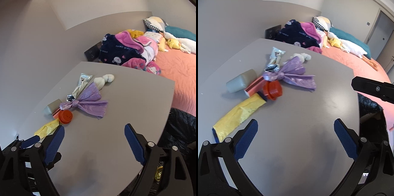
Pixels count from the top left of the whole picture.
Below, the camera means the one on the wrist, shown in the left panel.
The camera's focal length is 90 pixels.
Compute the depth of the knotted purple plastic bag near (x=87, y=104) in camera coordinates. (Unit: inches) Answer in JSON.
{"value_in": 11.1}
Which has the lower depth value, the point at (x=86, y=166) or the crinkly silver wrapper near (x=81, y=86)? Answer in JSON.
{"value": "point at (x=86, y=166)"}
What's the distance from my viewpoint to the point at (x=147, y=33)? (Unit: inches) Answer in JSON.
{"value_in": 39.3}
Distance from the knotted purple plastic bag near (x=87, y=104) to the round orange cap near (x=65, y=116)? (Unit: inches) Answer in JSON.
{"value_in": 3.1}
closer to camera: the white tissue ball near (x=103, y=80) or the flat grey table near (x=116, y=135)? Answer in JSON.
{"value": "flat grey table"}
